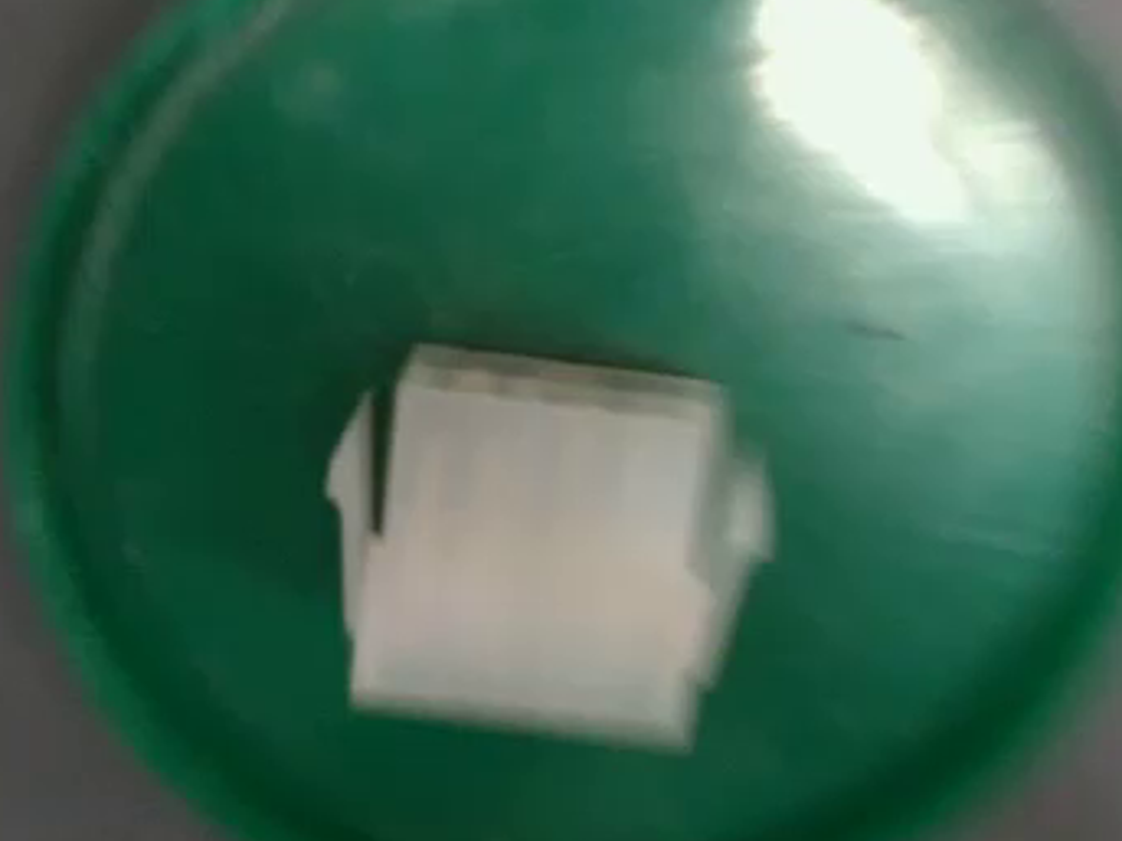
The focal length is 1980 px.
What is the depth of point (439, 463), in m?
0.154
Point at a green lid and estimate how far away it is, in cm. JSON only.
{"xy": [920, 286], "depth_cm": 16.6}
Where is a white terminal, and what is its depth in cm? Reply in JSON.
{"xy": [544, 548], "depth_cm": 15.5}
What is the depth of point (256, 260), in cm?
16.3
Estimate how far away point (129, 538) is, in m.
0.168
